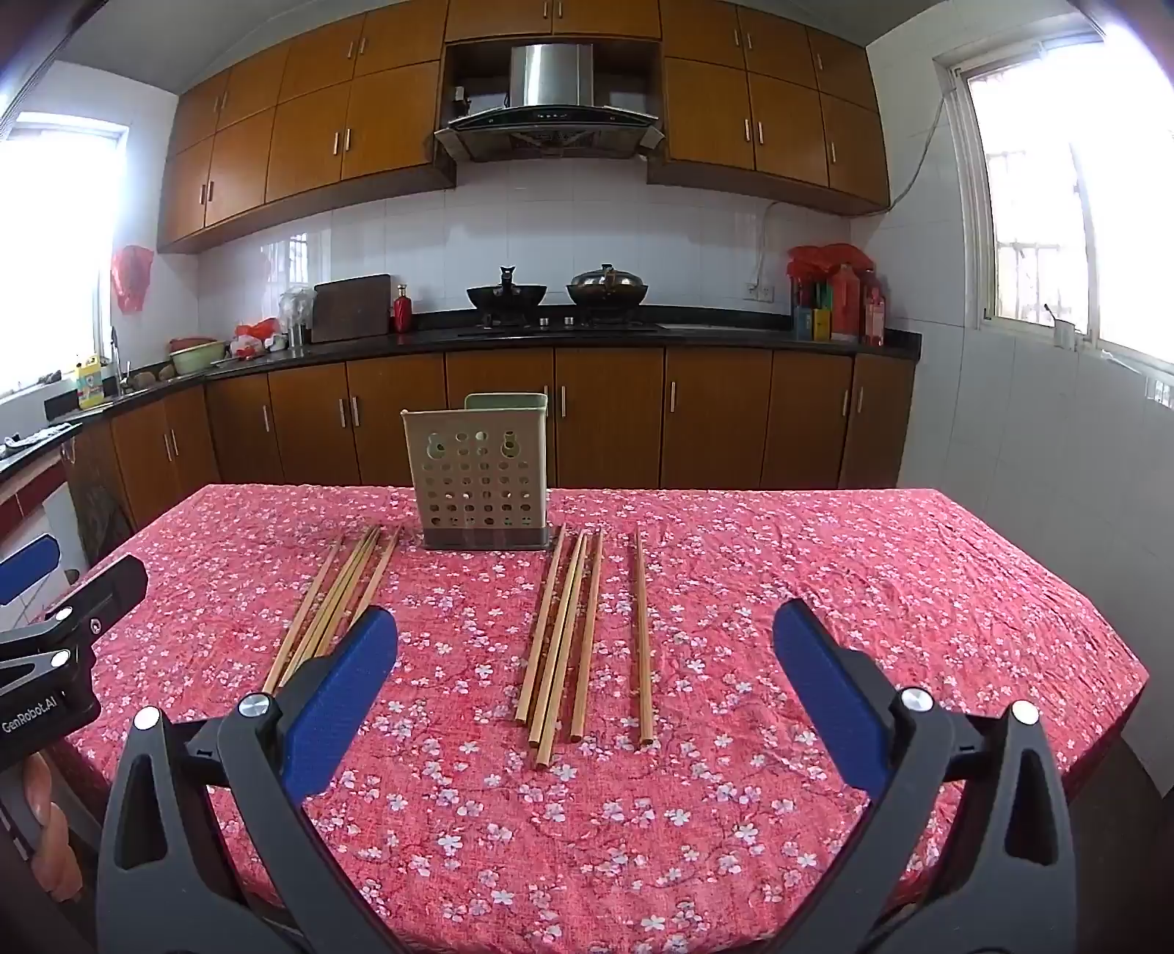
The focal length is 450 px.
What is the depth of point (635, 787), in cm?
19.2
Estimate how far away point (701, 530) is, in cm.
46.0
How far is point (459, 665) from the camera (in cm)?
27.3
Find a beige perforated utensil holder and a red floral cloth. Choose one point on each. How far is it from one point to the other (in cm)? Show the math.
Beige perforated utensil holder: at (478, 461), depth ≈ 38.6 cm
Red floral cloth: at (690, 842), depth ≈ 15.8 cm
Difference in the image plane ≈ 23.5 cm
Depth difference = 38.6 - 15.8 = 22.8 cm
Straight-line distance = √(difference in the image plane² + depth difference²) = √(23.5² + 22.8²) = 32.7 cm
